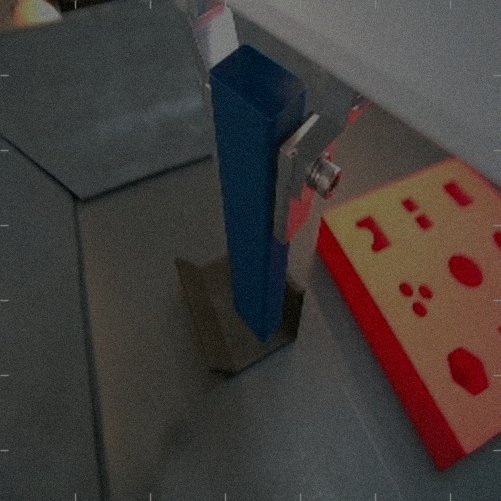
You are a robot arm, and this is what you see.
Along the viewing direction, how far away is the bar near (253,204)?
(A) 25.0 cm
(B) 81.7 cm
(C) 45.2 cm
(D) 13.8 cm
D
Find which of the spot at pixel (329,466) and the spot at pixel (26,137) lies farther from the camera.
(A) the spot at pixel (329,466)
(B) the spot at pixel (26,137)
B
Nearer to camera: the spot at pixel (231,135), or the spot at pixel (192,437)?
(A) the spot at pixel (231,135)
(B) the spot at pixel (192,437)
A
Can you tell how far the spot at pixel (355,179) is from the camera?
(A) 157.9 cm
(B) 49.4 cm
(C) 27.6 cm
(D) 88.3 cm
B
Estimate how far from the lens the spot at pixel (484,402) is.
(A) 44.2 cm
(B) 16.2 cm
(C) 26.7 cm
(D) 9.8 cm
C
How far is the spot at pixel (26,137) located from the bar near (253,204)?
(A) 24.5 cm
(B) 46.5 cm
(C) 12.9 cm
B
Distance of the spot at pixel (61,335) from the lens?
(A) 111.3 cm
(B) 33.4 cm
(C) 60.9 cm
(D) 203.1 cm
B
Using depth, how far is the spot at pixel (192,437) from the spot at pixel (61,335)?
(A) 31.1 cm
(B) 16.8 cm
B
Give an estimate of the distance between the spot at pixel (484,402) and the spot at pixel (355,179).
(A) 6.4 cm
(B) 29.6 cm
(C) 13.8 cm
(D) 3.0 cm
B
